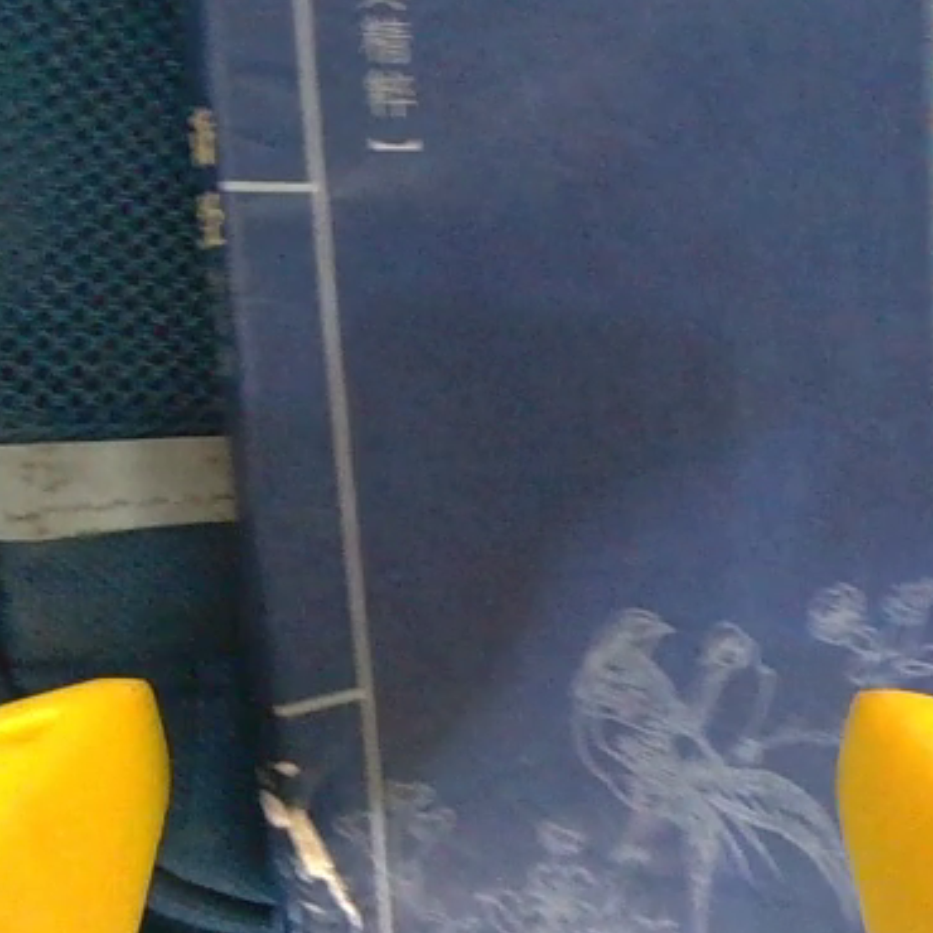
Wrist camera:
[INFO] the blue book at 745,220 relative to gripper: Right by 2.7 centimeters, then up by 3.9 centimeters, then forward by 4.1 centimeters
